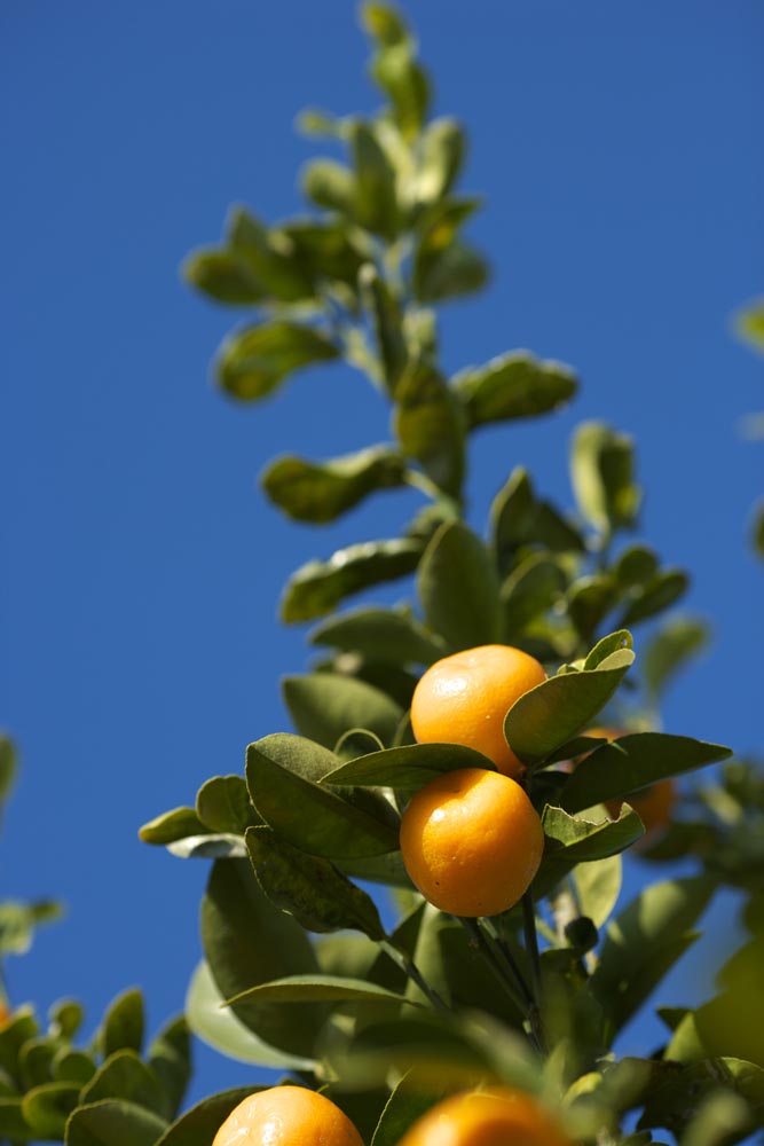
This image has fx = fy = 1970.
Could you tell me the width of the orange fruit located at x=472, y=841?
3.9 centimetres.
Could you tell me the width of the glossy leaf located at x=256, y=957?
3.1 centimetres.
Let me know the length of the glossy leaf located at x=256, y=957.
6.5 centimetres.
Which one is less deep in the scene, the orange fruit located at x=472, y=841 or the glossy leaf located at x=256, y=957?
The orange fruit.
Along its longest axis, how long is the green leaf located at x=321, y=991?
5.2 centimetres.
